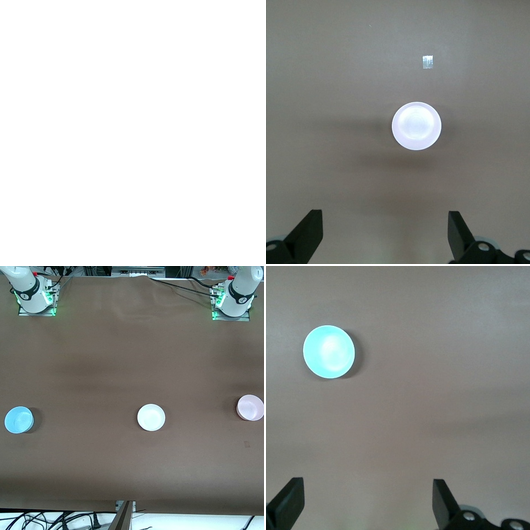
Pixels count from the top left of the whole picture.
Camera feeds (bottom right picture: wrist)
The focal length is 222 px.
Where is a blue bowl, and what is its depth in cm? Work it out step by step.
Pixel: (329, 352)
Endpoints: (329, 325), (329, 378)
Apparent size = 378 − 325 = 53 px
Real size ≈ 12.4 cm
Depth = focal length × real size ÷ apparent size = 222 × 12.4 ÷ 53 = 51.9 cm
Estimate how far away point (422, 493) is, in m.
0.639
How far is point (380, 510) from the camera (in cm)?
65.4
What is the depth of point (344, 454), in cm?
61.3
